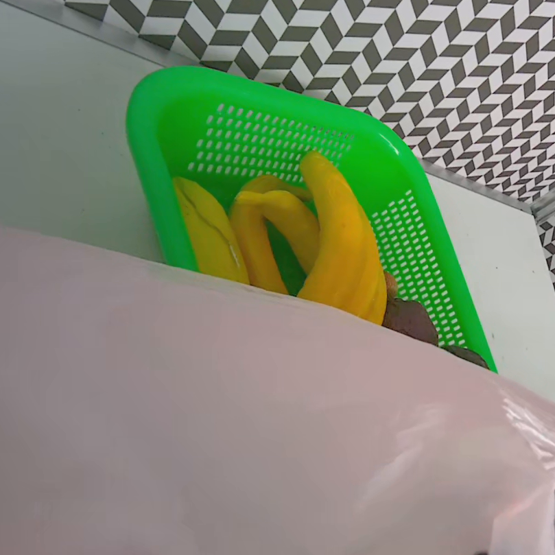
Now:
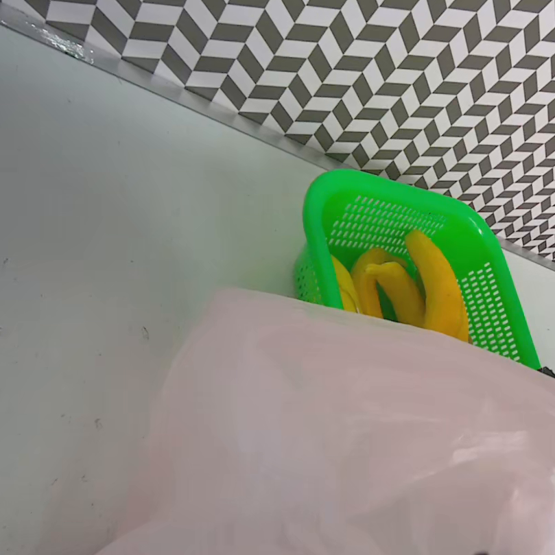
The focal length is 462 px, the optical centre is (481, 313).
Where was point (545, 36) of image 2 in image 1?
out of view
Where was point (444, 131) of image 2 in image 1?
[346, 29]
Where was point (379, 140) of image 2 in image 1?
[267, 43]
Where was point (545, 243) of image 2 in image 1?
[491, 172]
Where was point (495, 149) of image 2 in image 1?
[415, 54]
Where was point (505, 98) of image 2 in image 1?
out of view
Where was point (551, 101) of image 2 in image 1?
out of view
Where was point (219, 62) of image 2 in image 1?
out of view
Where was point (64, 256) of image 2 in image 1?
out of view
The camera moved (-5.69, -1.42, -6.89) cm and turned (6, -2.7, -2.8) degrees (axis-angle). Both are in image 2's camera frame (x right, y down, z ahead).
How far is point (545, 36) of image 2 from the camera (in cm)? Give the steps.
Same point in image 1: out of view, so can't triangulate
Depth by eye ≈ 48.3 cm
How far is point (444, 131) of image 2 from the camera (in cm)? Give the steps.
Same point in image 1: (346, 29)
Lens distortion: small, but non-square pixels can throw off triangulation
Depth by eye ≈ 57.0 cm
